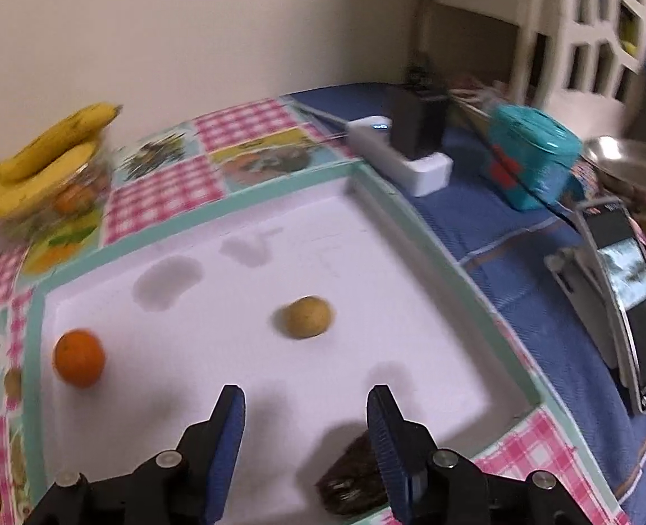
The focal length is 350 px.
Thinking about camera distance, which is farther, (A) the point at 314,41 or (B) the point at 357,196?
(A) the point at 314,41

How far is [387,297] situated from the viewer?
0.756ft

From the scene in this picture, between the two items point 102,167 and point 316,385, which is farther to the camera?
point 102,167

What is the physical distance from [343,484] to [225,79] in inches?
20.23

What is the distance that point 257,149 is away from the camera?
1.250 ft

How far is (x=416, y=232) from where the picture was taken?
23.9 centimetres

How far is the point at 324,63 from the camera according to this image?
0.492m

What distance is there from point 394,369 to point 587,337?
16.2 cm

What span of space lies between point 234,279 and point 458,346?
16.1 centimetres

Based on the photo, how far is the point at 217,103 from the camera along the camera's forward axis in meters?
0.467

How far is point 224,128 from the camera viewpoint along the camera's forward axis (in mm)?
425

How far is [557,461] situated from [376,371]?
13.5 cm

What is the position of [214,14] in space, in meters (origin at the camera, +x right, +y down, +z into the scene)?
(-0.142, -0.354, 0.374)

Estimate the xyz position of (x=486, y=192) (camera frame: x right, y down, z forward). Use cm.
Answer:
(16.5, -7.5, 31.7)

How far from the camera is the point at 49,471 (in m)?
0.135

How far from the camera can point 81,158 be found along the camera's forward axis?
308 mm

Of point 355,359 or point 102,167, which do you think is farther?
point 102,167

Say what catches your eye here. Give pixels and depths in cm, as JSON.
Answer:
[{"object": "dark fruit", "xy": [353, 474], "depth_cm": 13.7}, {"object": "tray", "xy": [423, 235], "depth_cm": 23.2}, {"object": "brownish round fruit", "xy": [305, 318], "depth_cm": 19.7}]
